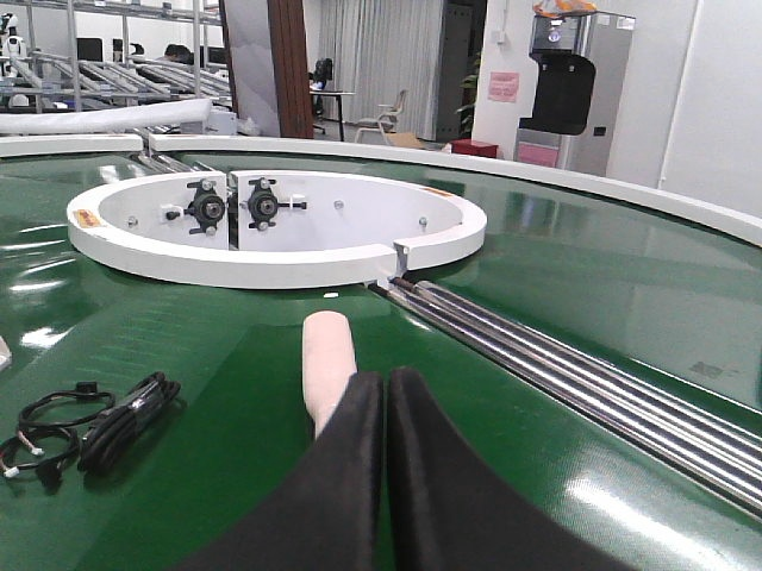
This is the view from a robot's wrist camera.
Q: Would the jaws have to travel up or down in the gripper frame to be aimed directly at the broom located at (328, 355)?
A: Down
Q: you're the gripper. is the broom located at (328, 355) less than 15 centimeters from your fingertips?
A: No
